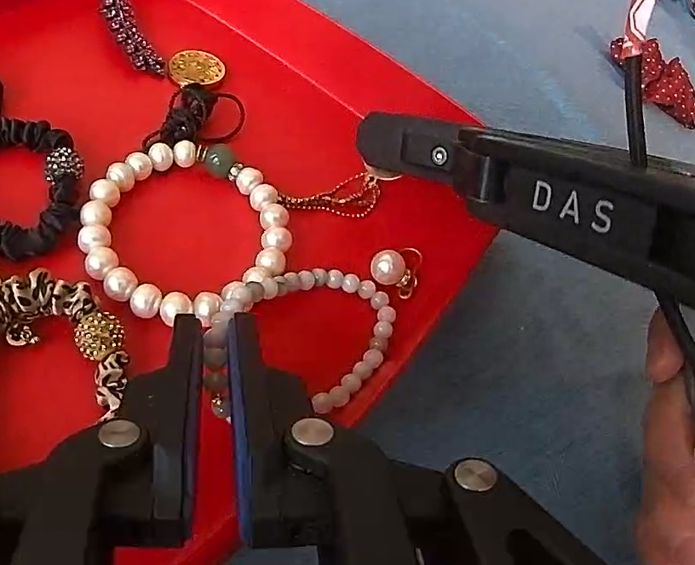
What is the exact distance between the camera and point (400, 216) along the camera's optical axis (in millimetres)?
200

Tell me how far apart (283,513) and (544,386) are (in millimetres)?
136

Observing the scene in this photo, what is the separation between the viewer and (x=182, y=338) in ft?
0.355

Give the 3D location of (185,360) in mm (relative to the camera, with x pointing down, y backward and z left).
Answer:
(16, -100, 31)

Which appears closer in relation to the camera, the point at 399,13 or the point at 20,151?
the point at 20,151

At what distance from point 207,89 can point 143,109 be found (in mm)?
30

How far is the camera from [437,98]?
0.655 ft

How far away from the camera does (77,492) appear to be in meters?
0.064

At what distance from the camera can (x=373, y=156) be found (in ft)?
0.578

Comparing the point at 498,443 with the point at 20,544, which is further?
the point at 498,443

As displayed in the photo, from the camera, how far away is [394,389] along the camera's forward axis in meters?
0.162

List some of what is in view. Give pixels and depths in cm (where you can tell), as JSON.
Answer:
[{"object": "white pearl bracelet", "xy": [96, 233]}, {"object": "grey bead bracelet", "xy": [350, 375]}, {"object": "cloth", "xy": [477, 9], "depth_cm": 34.8}, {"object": "red dotted bow", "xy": [674, 88]}, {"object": "pearl earring", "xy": [391, 267], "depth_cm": 17.3}, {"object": "gold medallion", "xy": [197, 69], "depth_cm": 20.1}]

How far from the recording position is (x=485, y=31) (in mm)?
329

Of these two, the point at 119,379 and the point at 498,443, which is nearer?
the point at 119,379

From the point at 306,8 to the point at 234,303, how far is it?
140mm

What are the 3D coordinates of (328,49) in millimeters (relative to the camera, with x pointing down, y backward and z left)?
(-101, -213, 5)

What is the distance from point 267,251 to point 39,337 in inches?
2.86

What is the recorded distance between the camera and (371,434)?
151 mm
